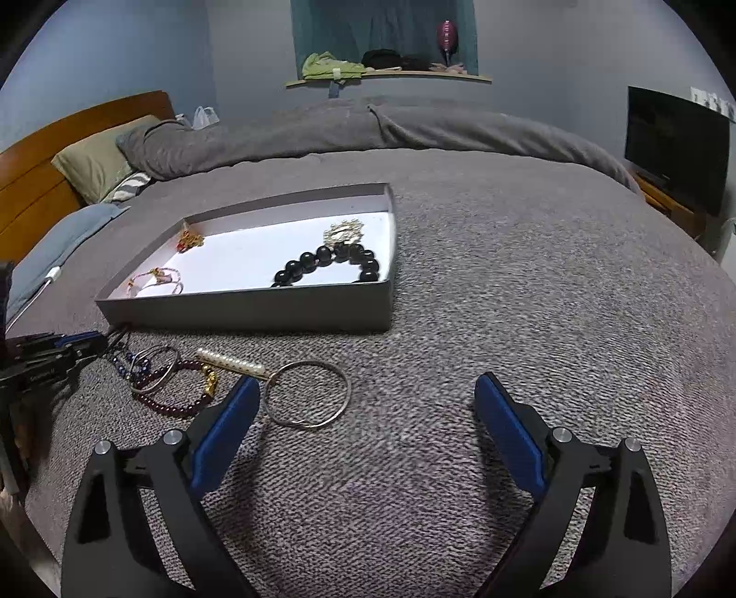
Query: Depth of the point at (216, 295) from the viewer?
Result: 162 millimetres.
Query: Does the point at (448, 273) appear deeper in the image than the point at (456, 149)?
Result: No.
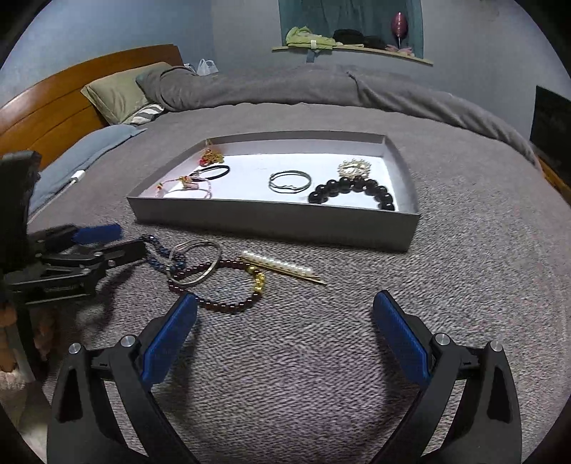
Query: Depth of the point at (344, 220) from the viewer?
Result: 148 millimetres.
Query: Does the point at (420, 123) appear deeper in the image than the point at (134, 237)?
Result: Yes.
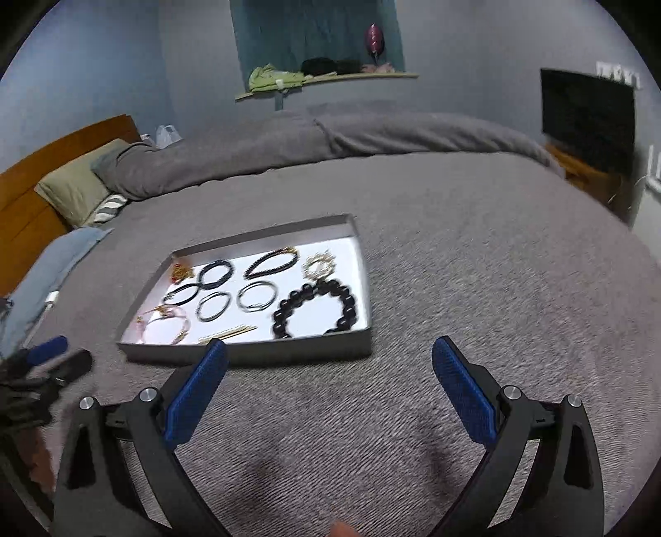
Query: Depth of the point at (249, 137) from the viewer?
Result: 811 millimetres.
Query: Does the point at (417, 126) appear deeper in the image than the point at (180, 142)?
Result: No.
